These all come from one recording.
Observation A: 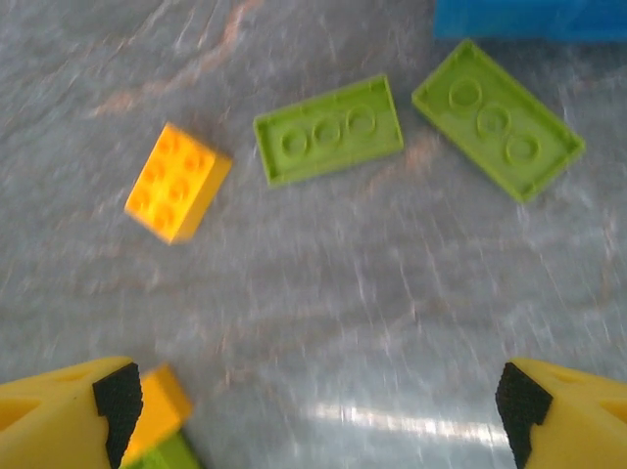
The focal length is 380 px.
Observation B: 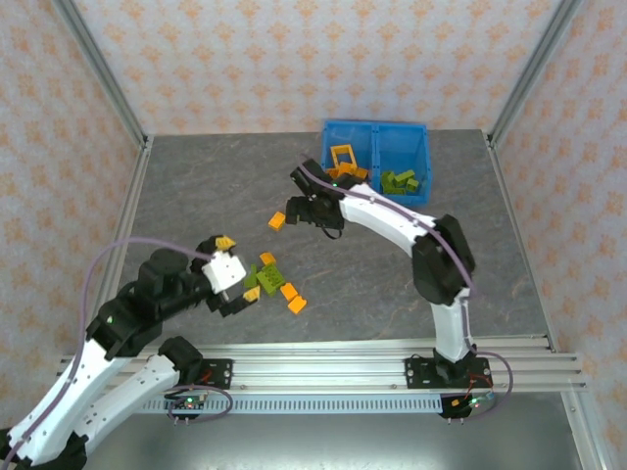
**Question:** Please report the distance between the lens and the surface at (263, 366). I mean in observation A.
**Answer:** Approx. 0.202 m

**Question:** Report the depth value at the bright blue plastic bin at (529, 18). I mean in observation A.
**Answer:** Approx. 0.129 m

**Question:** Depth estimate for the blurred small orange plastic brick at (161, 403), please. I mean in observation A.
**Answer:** Approx. 0.202 m

